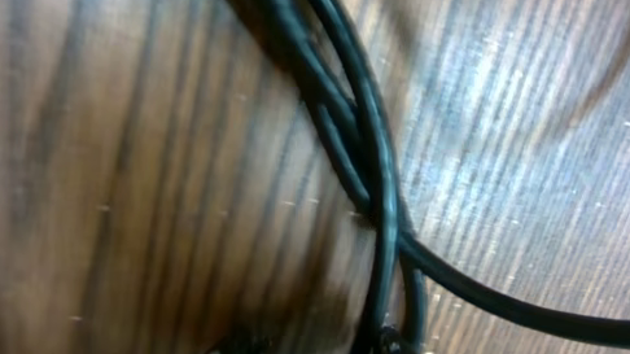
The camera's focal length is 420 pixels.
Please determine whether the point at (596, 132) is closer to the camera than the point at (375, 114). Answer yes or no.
No.

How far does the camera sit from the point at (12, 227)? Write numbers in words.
Eight centimetres.

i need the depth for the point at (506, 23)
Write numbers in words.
Nine centimetres.

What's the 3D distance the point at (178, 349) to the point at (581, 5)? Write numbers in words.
Twelve centimetres.

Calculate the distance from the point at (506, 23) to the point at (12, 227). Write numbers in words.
Eleven centimetres.

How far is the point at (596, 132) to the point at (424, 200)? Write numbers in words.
Five centimetres.

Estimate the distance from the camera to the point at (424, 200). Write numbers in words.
Ten centimetres.

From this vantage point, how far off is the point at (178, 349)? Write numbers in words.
Nine centimetres.

